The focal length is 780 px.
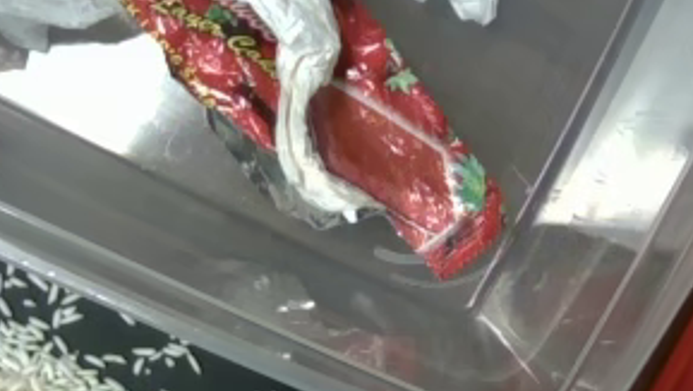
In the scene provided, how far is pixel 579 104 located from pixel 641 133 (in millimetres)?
55

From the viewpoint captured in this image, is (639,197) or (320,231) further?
(320,231)

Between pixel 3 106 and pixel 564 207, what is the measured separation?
168 millimetres

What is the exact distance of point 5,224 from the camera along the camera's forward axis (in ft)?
0.509

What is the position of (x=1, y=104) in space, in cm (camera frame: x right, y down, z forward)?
(-9.9, -2.6, 24.7)

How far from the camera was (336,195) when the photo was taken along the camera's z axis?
0.218 metres

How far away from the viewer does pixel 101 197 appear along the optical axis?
0.238m

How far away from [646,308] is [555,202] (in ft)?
0.319

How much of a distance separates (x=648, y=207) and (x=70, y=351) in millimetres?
179

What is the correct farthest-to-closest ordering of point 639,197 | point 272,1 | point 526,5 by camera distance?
point 526,5 → point 272,1 → point 639,197

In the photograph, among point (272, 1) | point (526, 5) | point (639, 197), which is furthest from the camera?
point (526, 5)

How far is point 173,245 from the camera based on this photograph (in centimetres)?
23.0

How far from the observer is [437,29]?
9.59 inches

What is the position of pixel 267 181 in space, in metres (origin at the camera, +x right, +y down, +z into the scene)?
(-0.022, -0.004, 0.230)

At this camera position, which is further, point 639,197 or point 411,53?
point 411,53

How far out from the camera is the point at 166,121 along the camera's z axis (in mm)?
247

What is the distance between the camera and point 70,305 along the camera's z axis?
250 mm

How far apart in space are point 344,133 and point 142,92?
6.3cm

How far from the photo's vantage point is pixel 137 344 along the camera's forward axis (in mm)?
250

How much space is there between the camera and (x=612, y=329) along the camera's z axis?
0.150 m

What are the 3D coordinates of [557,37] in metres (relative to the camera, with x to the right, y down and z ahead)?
(0.067, -0.050, 0.244)

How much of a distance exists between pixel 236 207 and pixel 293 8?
2.57 inches
